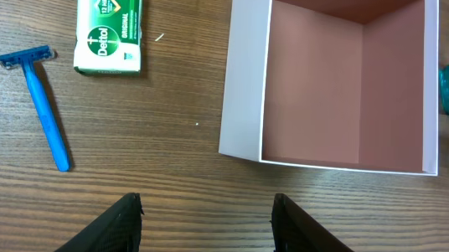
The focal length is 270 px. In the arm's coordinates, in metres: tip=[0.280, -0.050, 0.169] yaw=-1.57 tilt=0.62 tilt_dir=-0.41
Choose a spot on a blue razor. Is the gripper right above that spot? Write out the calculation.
Blue razor: at (24, 58)
Where the gripper would land: (155, 162)
Gap right in the image ≈ -0.118 m
Gap up in the image ≈ 0.092 m
Image right, in the arm's axes = (cos(yaw), sin(yaw)) = (cos(-1.57), sin(-1.57)) = (0.001, -1.000)
Image up, in the arm's axes = (-sin(yaw), cos(yaw)) = (1.000, 0.001)
Move = gap right · image right + gap up · image up = -0.118 · (0.001, -1.000) + 0.092 · (1.000, 0.001) = (0.092, 0.118) m
New position = tip + move = (0.280, -0.050) + (0.092, 0.118) = (0.372, 0.068) m
Distance to move = √(0.092² + 0.118²) = 0.150 m
Lined up (within 0.02 m)? 0.150 ≥ 0.02, so no
